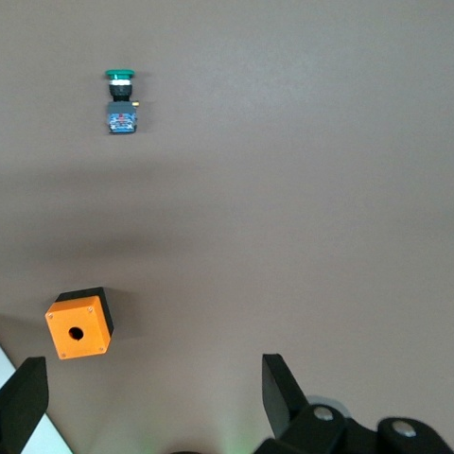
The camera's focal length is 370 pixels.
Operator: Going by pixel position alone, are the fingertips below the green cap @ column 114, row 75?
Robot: yes
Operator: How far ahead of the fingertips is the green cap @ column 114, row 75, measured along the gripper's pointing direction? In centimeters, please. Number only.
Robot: 32
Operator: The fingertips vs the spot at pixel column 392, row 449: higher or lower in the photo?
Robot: higher
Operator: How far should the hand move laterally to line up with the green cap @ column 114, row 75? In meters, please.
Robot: 0.07 left
